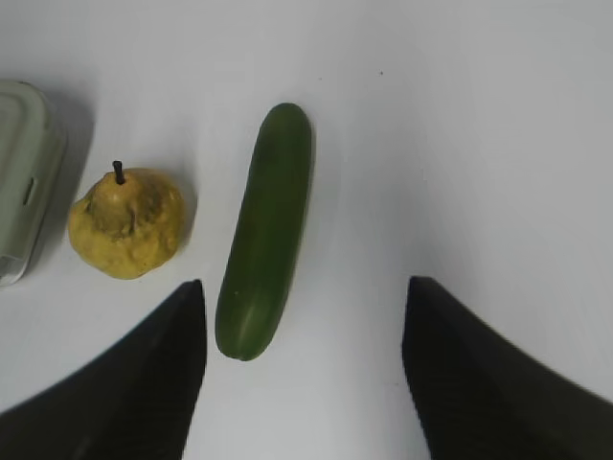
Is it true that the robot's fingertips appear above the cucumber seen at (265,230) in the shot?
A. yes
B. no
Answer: B
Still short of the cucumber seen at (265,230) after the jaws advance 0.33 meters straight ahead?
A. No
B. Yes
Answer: A
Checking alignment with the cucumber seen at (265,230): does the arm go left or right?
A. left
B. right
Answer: A
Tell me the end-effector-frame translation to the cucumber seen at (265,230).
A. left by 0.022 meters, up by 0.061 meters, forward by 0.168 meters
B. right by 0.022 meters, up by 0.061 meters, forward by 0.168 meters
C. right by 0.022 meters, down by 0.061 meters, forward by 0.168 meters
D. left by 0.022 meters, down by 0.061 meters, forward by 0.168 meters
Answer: D
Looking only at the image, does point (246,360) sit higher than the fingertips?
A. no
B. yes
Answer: A
